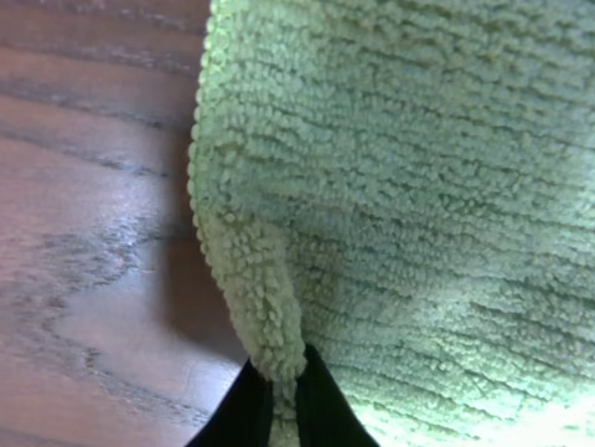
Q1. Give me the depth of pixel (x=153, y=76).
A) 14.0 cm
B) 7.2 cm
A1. B) 7.2 cm

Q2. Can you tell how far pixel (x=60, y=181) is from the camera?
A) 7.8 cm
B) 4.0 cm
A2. A) 7.8 cm

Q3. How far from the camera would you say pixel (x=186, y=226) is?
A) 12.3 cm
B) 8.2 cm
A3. B) 8.2 cm

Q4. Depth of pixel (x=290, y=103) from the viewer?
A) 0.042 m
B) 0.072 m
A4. B) 0.072 m

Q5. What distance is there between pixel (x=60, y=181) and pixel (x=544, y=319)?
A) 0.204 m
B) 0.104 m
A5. B) 0.104 m

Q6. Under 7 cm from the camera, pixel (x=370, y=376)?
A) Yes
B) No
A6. B) No

